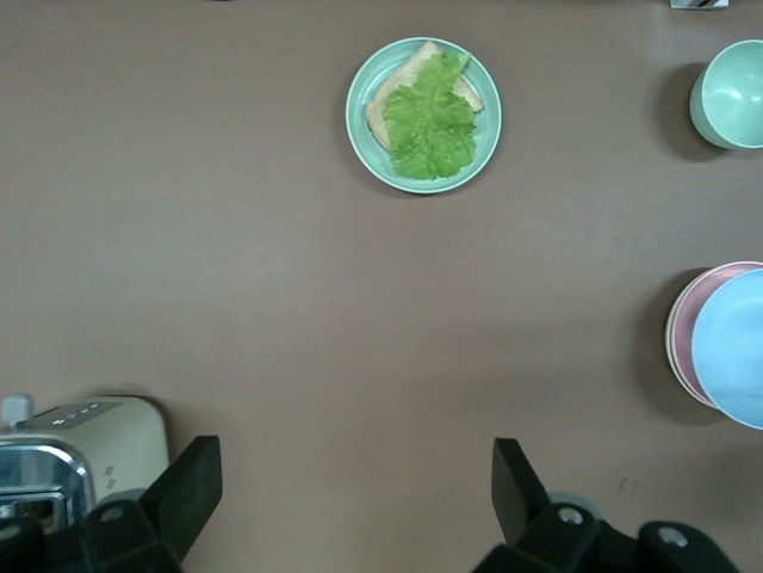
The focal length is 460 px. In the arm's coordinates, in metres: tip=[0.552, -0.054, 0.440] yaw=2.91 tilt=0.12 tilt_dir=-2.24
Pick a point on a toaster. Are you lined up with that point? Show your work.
Toaster: at (88, 453)
Going straight down, the gripper lands at: (361, 347)
Error right in the image ≈ -0.265 m
Error up in the image ≈ -0.081 m
Image right, in the arm's axes = (cos(yaw), sin(yaw)) = (cos(2.91), sin(2.91)) = (-0.973, 0.230)
Image up, in the arm's axes = (-sin(yaw), cos(yaw)) = (-0.230, -0.973)
Move = error right × image right + error up × image up = -0.265 × (-0.973, 0.230) + (-0.081) × (-0.230, -0.973) = (0.276, 0.018) m
Goal = tip + move = (0.552, -0.054) + (0.276, 0.018) = (0.828, -0.036) m
Length of the move = √(0.276² + 0.018²) = 0.277 m
Lined up (within 0.02 m)? 0.277 ≥ 0.02, so no
